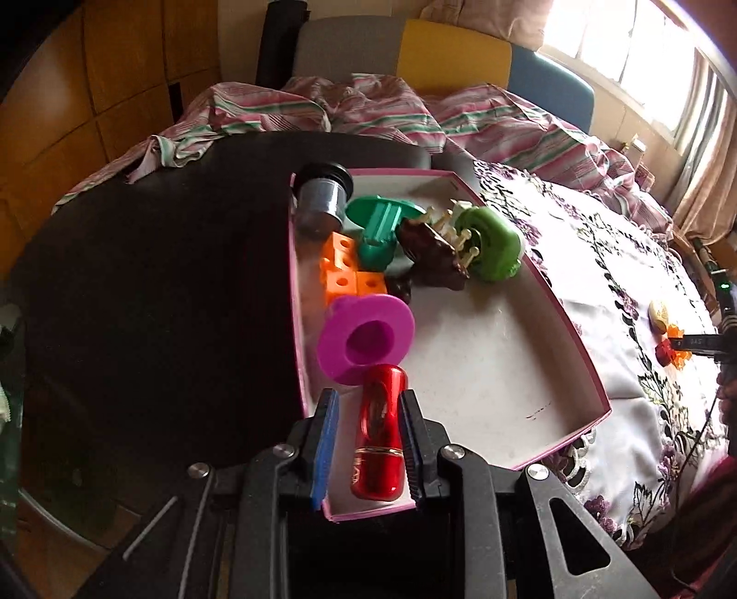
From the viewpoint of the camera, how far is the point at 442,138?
53.9 centimetres

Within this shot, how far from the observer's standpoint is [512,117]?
0.531 metres

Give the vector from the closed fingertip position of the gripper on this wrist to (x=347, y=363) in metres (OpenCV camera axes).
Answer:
(-0.010, -0.013, 0.020)

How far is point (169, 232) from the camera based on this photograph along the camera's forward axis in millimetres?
255

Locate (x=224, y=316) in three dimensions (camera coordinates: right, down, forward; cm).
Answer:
(-10.8, -0.4, 19.8)

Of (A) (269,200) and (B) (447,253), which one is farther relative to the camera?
(A) (269,200)

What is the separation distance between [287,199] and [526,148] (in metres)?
0.607

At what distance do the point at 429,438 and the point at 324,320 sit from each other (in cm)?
11.7

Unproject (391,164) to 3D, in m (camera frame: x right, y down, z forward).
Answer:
(0.038, -0.232, 0.370)

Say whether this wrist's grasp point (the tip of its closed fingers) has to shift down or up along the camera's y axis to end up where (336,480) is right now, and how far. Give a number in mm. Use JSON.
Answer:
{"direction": "down", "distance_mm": 49}

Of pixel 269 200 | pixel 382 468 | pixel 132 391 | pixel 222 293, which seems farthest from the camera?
pixel 269 200

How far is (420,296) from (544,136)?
2.147 feet

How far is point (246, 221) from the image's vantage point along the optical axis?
267mm

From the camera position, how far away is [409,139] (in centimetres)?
53.0

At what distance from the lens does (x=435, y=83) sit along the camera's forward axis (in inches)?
26.15

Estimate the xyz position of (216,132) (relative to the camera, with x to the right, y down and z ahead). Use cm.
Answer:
(-31.2, -39.7, 42.9)

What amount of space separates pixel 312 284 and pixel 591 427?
219 mm

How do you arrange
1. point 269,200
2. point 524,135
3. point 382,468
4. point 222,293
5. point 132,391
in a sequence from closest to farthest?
1. point 382,468
2. point 132,391
3. point 222,293
4. point 269,200
5. point 524,135

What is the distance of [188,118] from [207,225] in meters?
0.500

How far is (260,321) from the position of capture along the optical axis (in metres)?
0.198

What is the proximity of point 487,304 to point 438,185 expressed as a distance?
170 millimetres

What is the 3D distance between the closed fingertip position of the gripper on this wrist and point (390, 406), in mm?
13

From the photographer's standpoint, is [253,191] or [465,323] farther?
[253,191]

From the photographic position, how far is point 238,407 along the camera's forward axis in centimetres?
16.0

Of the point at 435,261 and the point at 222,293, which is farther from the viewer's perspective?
the point at 222,293

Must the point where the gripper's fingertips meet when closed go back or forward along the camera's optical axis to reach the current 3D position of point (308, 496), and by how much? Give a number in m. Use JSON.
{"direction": "back", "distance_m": 0.069}

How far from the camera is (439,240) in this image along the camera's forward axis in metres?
0.167
